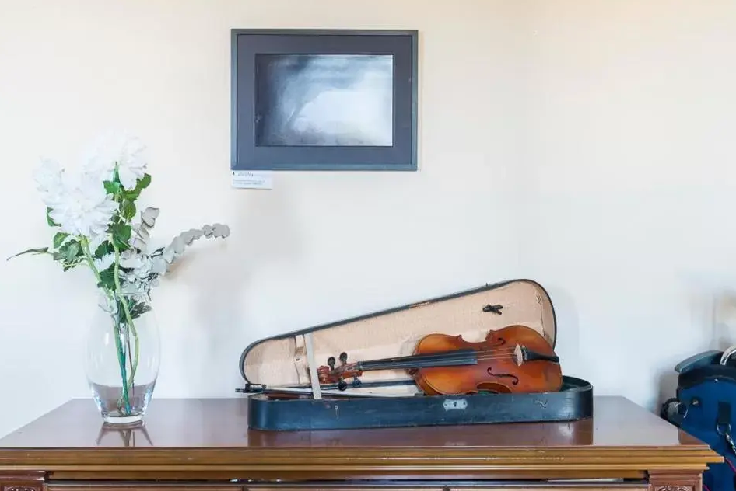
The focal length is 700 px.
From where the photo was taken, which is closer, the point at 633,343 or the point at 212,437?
the point at 212,437

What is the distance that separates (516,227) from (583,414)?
636 millimetres

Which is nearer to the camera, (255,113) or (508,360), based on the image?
(508,360)

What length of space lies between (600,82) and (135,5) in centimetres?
146

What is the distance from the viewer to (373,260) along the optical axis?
2.20 m

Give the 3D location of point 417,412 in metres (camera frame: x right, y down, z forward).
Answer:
(0.12, 0.42, 1.75)

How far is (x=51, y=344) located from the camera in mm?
2196

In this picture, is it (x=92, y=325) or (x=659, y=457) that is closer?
(x=659, y=457)

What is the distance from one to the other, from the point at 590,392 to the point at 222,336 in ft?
3.63

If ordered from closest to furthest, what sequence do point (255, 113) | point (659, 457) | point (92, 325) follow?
1. point (659, 457)
2. point (92, 325)
3. point (255, 113)

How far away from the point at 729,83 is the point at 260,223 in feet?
5.04

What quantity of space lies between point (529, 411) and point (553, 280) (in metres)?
0.55

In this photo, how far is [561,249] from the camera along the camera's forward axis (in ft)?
7.23

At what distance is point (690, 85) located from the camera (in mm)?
2204

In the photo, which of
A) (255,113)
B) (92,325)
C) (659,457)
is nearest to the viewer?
(659,457)

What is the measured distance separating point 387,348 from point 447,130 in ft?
2.32

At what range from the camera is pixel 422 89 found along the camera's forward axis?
2206 millimetres

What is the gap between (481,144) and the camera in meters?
2.20

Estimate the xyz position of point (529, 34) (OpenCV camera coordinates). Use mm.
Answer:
(505, -659, 2208)

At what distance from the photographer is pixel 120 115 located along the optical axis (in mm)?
2201

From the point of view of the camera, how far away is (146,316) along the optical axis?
190 cm

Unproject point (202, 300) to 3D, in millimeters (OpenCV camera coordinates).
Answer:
(-515, 172, 2204)

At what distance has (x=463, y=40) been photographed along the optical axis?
2.21 meters
